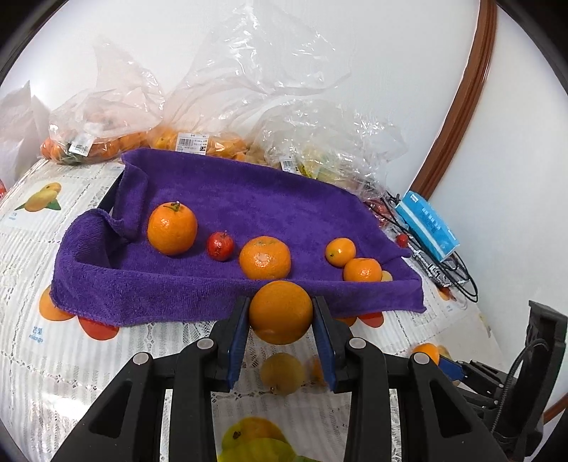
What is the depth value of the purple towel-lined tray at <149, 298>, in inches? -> 4.5 inches
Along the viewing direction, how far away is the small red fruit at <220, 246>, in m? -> 0.176 meters
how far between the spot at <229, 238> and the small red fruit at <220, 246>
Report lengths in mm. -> 11 millimeters
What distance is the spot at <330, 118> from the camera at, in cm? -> 25.2 centimeters
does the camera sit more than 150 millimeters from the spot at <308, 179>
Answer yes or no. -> yes
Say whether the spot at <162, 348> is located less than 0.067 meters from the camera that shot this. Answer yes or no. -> no
